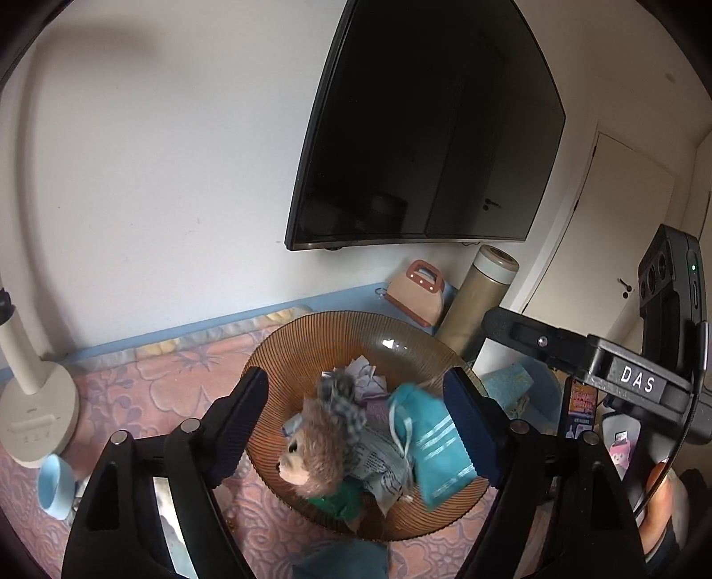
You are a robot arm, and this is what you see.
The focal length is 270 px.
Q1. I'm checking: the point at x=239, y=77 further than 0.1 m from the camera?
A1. Yes.

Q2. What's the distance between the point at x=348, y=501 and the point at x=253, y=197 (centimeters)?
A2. Looks like 34.3 cm.

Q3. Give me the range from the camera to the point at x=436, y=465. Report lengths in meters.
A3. Looks like 0.207 m.

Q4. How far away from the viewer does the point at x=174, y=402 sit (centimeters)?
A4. Approximately 23.5 cm.

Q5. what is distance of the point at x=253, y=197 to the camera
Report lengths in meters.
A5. Close to 0.317 m.

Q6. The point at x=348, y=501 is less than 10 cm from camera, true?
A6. No.

